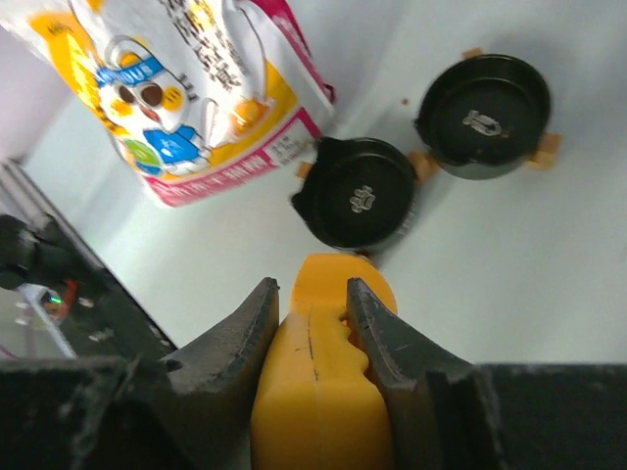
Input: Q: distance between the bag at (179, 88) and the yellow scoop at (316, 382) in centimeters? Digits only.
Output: 38.8
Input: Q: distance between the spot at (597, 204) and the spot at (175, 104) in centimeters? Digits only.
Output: 42.1
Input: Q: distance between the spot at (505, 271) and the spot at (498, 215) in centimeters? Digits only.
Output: 5.9
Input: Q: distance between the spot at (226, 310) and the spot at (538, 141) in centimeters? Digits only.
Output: 40.0
